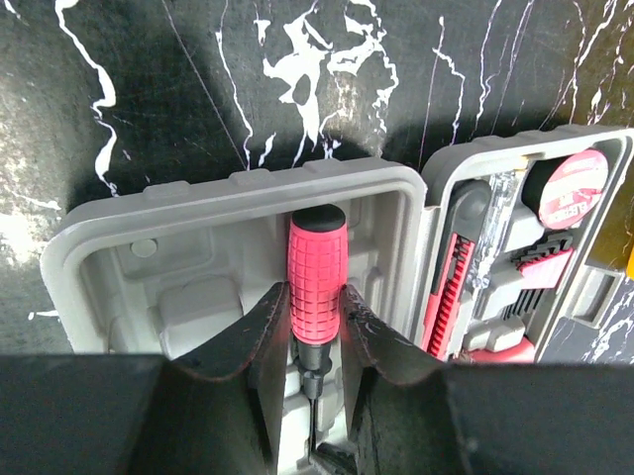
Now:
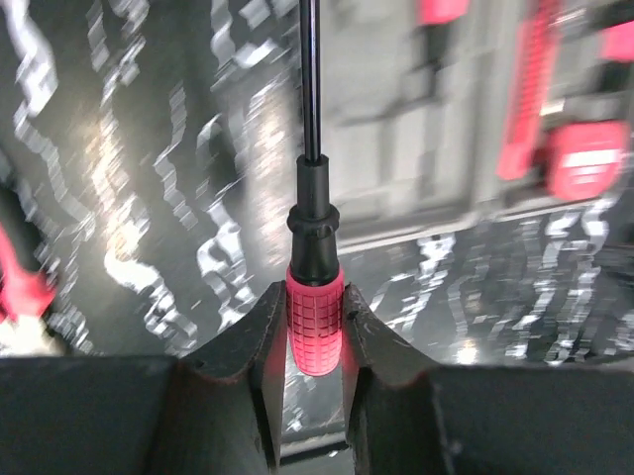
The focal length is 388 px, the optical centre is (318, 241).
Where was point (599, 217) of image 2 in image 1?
hidden
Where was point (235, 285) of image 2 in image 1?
out of view
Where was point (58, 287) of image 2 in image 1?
out of view
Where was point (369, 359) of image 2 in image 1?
on the gripper
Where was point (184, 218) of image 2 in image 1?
out of view
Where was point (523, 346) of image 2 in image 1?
out of view
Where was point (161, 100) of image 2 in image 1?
out of view
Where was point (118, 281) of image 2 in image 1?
out of view
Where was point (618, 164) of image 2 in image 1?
hidden
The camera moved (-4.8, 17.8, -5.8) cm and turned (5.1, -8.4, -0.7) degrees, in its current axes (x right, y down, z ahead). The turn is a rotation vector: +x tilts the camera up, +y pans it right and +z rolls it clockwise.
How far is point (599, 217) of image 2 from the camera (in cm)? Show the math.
In image 1: hidden, so can't triangulate
Depth by eye ≈ 35.1 cm
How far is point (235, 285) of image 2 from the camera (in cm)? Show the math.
In image 1: out of view, so can't triangulate
Depth by eye ≈ 26.7 cm
